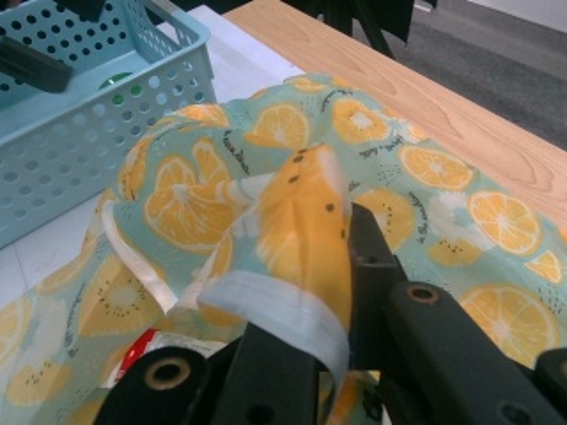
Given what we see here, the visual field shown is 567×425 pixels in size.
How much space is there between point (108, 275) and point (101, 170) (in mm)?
153

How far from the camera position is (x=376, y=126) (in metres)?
0.279

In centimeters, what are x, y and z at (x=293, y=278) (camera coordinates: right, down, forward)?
(0.2, 1.3, 7.5)

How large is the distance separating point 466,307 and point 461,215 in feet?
0.186

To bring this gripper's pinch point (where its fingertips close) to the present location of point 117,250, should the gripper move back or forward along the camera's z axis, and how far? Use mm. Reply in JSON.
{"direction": "forward", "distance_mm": 72}

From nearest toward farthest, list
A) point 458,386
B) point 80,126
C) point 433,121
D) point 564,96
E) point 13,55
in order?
point 458,386
point 13,55
point 80,126
point 433,121
point 564,96

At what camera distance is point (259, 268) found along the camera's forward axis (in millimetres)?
79

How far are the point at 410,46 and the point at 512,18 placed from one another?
1.257 ft

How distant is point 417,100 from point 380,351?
13.78 inches

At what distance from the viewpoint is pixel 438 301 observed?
68mm

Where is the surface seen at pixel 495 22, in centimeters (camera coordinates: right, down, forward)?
(82.9, -74.6, 146.8)

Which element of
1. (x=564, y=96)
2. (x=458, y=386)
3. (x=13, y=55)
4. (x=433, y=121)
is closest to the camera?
(x=458, y=386)

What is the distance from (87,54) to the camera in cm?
43.4

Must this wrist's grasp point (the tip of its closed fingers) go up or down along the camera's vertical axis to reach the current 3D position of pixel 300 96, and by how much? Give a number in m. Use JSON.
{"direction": "up", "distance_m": 0.098}

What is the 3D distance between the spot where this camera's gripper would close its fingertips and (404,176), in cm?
16.1

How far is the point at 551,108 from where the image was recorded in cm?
120.9

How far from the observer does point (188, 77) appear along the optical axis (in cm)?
30.3

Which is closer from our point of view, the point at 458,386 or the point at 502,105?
the point at 458,386

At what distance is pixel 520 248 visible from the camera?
232mm

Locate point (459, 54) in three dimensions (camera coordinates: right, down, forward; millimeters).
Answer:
(673, -605, 1437)

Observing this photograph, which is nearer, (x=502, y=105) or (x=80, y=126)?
(x=80, y=126)

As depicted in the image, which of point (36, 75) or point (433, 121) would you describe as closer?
point (36, 75)

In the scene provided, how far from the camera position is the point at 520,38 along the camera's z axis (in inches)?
56.22

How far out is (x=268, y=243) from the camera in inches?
3.26

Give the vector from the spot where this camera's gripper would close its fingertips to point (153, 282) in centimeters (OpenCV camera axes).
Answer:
(-7.2, 2.5, 6.5)

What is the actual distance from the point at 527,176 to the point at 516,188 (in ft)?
0.056

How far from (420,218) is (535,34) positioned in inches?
61.55
